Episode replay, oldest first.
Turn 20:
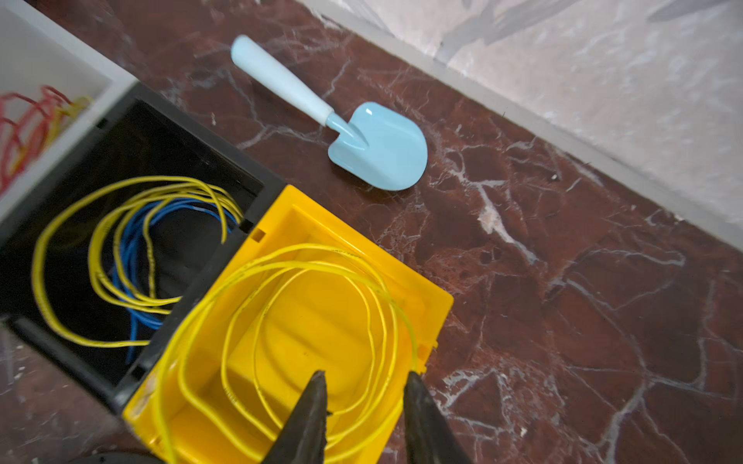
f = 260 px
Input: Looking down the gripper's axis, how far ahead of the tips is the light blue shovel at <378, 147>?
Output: 19.1 centimetres ahead.
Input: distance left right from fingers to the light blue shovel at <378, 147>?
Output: It comes to 1.8 centimetres to the right.
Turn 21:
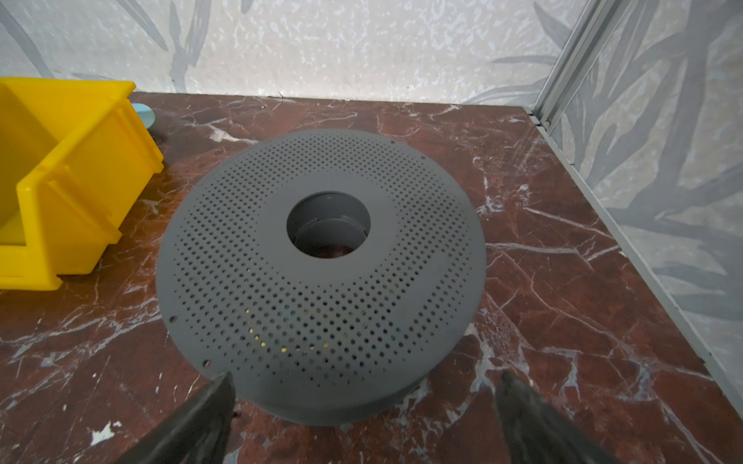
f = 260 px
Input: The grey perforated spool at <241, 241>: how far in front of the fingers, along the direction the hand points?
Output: Still 8.0 centimetres.
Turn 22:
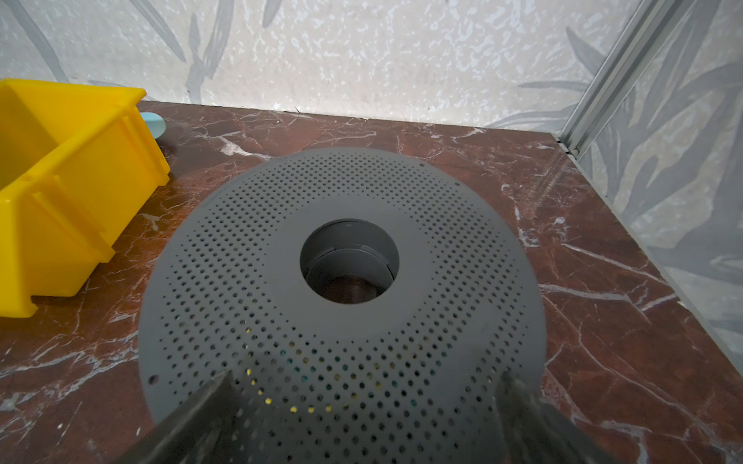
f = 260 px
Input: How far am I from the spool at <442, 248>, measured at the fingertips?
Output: approx 8.6 centimetres
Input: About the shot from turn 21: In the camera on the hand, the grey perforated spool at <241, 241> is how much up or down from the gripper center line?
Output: Shift 1.2 centimetres up to line up.
